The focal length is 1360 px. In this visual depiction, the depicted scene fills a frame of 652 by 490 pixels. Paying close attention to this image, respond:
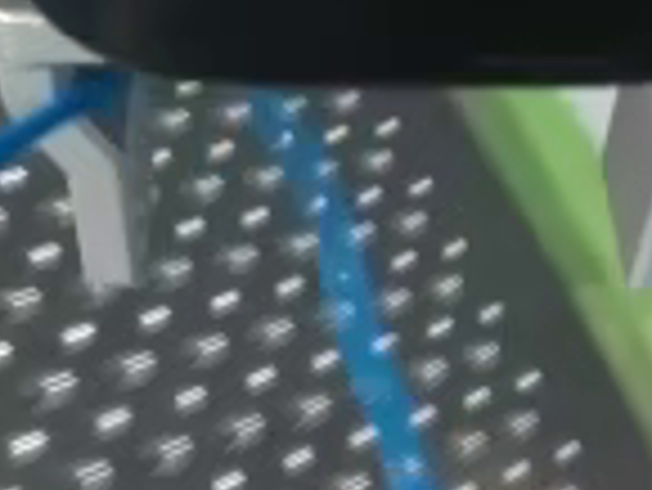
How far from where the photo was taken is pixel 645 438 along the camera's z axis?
1.210ft

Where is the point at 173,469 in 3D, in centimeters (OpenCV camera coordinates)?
(-3.1, 4.6, 28.2)

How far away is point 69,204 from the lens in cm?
30.3

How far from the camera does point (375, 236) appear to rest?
1.158 ft

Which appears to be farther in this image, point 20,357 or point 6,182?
point 6,182

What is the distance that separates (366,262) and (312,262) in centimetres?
1.8

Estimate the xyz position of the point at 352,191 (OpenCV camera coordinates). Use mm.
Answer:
(7, -14, 357)

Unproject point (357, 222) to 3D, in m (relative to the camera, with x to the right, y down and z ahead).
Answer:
(0.008, -0.006, 0.353)

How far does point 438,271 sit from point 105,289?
99 millimetres

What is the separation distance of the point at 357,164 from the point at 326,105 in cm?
1.9

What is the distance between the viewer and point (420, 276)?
1.161ft

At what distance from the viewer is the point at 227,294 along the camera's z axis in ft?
1.035

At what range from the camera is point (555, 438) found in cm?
34.9

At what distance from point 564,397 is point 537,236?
0.169 feet

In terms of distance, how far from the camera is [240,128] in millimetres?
347

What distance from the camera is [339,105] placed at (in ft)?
1.225

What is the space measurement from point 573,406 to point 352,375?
2.76 inches

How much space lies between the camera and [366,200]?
1.187 ft

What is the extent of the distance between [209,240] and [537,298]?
0.334 ft
